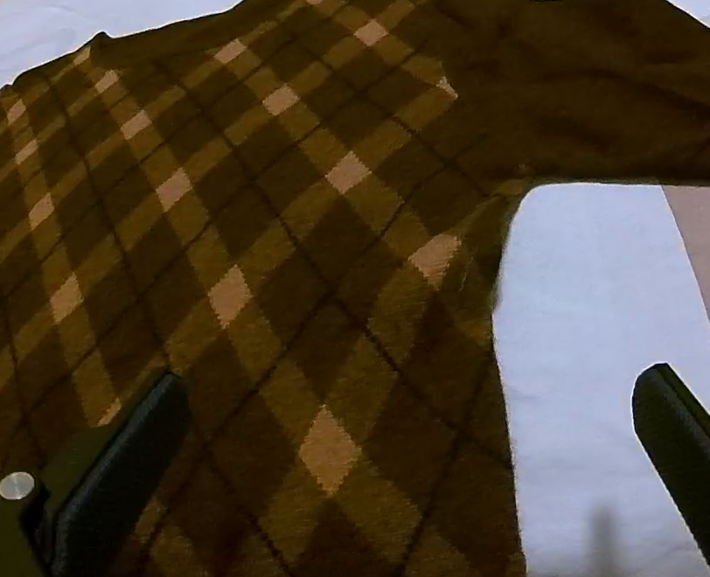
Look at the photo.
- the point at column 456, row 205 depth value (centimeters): 19.3
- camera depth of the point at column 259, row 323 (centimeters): 18.1
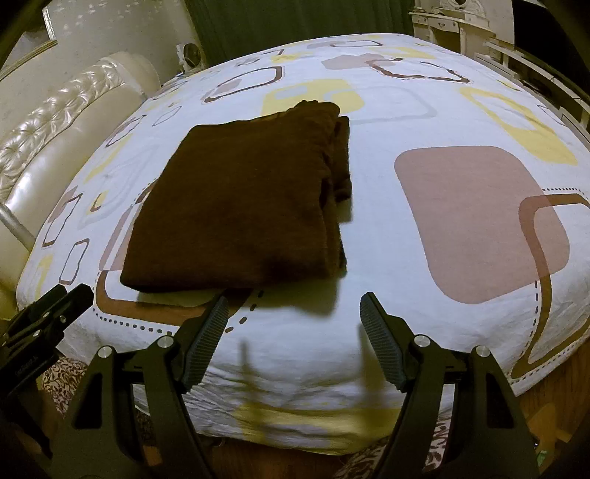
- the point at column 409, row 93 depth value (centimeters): 29.3
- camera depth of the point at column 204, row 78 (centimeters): 86.9
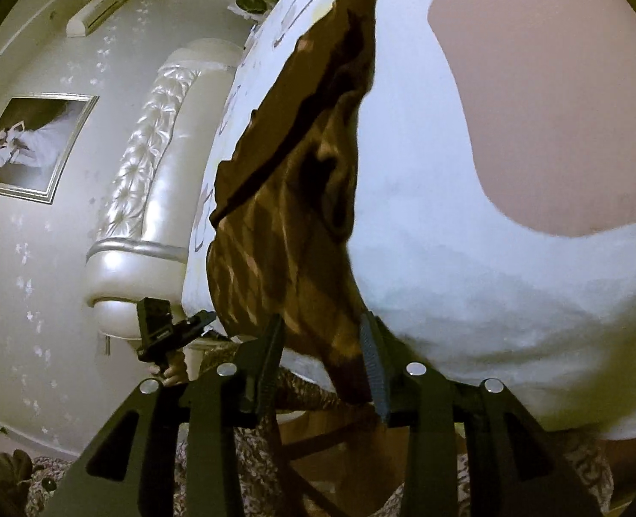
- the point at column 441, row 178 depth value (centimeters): 10.6
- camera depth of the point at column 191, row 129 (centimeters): 118.2
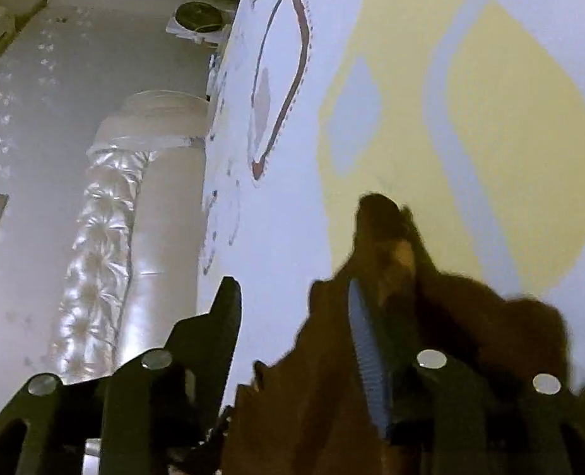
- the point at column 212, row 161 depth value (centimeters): 123.1
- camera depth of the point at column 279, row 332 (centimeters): 33.7
